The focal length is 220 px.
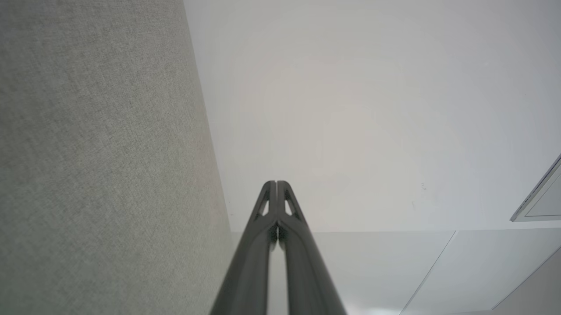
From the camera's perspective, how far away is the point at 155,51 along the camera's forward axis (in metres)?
0.22

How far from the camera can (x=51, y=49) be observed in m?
0.12

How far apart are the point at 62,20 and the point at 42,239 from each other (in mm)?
131

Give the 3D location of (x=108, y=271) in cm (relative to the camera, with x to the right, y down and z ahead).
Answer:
(-13.0, 9.2, 15.9)

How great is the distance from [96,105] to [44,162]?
5.1cm

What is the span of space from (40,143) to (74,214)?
0.05 meters

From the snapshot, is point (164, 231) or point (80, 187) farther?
point (164, 231)

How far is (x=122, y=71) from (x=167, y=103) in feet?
0.23

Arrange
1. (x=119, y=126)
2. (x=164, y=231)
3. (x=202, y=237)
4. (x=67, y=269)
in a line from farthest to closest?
(x=202, y=237) > (x=164, y=231) > (x=119, y=126) > (x=67, y=269)

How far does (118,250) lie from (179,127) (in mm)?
147

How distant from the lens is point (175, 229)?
0.827 feet

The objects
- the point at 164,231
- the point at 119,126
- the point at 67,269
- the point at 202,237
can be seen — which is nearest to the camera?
the point at 67,269

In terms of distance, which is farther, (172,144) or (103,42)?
(172,144)

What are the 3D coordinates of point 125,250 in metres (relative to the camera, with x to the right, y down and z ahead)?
(-0.128, 0.083, 0.176)

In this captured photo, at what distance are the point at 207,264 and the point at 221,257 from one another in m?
0.11

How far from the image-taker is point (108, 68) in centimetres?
15.9

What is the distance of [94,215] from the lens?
0.15 m

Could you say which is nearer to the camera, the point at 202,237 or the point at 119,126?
the point at 119,126

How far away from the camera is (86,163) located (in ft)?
0.47

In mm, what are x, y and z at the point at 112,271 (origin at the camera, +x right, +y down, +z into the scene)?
(-130, 95, 163)

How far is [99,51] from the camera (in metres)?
0.15

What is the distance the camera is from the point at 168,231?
0.784 ft

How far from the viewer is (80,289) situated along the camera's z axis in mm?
137
